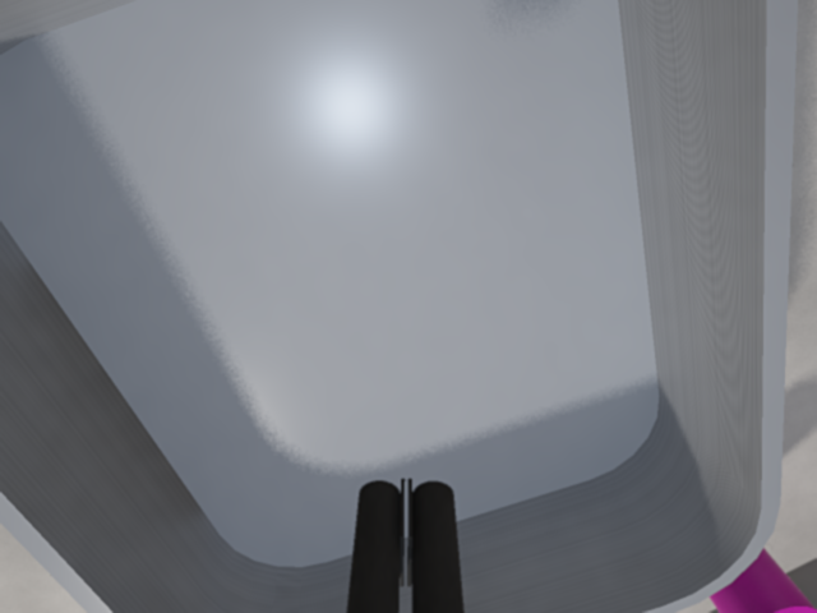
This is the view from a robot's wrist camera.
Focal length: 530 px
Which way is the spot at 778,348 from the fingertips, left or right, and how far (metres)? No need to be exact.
Around 0.11 metres to the right.
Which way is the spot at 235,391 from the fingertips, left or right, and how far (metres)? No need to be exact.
Around 0.07 metres to the left.
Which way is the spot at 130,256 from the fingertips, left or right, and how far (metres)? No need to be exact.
Around 0.10 metres to the left.
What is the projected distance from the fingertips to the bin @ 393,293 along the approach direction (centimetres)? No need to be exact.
That'd be 11 centimetres.
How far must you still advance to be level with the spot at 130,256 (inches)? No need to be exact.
4 inches forward.
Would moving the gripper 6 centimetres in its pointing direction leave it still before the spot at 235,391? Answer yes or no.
Yes
